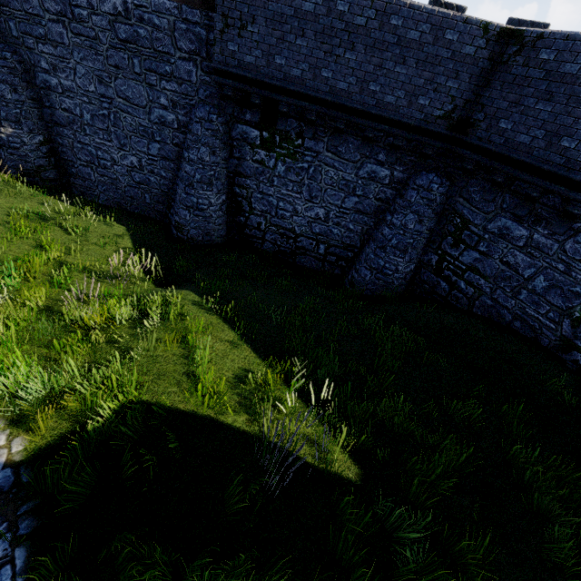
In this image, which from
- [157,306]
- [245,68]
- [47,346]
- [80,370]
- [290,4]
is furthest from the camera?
[245,68]

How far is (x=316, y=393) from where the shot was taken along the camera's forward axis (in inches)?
237

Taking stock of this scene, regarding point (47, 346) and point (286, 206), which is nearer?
point (47, 346)

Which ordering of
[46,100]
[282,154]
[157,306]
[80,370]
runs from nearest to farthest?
[80,370] < [157,306] < [282,154] < [46,100]

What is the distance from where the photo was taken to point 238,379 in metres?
5.78

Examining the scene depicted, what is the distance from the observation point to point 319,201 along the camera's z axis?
11633 millimetres

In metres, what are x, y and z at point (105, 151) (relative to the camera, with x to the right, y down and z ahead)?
(-8.06, -6.08, 12.68)

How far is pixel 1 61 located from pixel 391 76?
14.4 m

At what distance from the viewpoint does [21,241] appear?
896cm

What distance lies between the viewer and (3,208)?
407 inches

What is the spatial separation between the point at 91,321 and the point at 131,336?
81 centimetres

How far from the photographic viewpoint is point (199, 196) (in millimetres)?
11344

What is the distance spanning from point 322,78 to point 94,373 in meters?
9.92

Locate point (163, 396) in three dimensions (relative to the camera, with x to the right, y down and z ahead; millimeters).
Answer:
(-2142, 1789, 4914)

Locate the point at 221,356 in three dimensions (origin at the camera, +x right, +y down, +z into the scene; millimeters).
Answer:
(-1476, 1418, 6258)

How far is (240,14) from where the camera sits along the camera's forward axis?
860 cm

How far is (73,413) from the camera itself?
4.38 metres

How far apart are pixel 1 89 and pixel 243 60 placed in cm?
1011

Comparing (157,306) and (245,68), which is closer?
(157,306)

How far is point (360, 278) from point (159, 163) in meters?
9.75

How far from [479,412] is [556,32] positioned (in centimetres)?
887

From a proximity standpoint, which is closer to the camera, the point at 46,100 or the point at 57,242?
the point at 57,242

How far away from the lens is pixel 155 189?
517 inches
